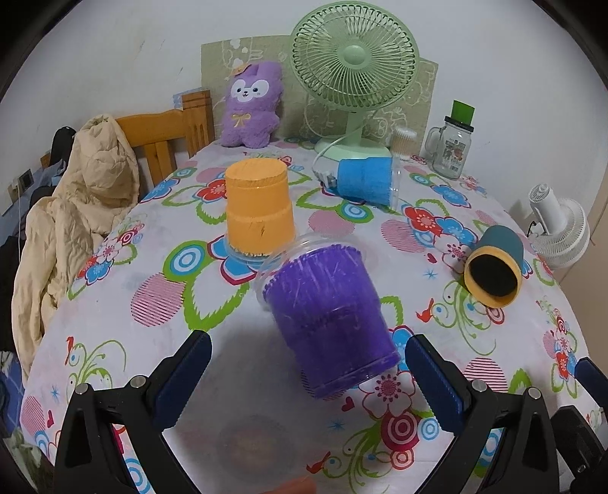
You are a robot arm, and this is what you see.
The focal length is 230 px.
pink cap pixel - no pink cap in this image
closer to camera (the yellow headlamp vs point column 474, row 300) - no yellow headlamp in view
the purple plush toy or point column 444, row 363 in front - point column 444, row 363
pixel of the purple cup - column 329, row 319
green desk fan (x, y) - column 353, row 72
